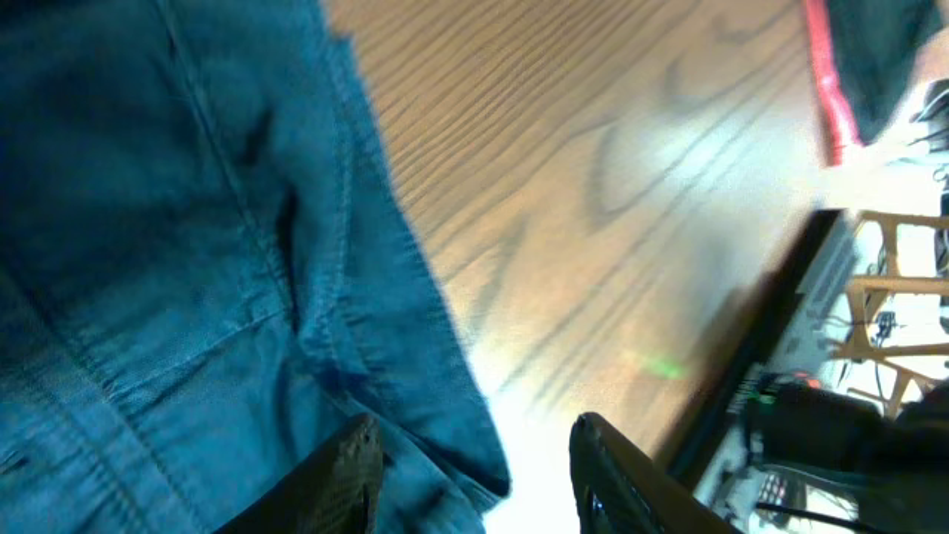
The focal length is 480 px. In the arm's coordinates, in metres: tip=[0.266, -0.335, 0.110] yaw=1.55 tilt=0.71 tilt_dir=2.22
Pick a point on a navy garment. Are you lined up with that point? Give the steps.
Navy garment: at (226, 319)
Where the gripper would land, going straight down: (323, 348)
Offset right in the image ≈ -0.032 m
Offset up in the image ≈ 0.013 m
Image right, in the arm's axes = (cos(yaw), sin(yaw)) = (cos(1.55), sin(1.55)) = (0.021, 1.000)
Image up, in the arm's axes = (-sin(yaw), cos(yaw)) = (-1.000, 0.021)
Move = offset right * image right + offset up * image up = -0.032 * (0.021, 1.000) + 0.013 * (-1.000, 0.021) = (-0.014, -0.032) m
Goal = tip + move = (0.266, -0.335) + (-0.014, -0.032) = (0.252, -0.367) m
Length of the move = sqrt((-0.014)^2 + (-0.032)^2) = 0.035 m
Lined up (within 0.02 m)? 0.035 >= 0.02, so no
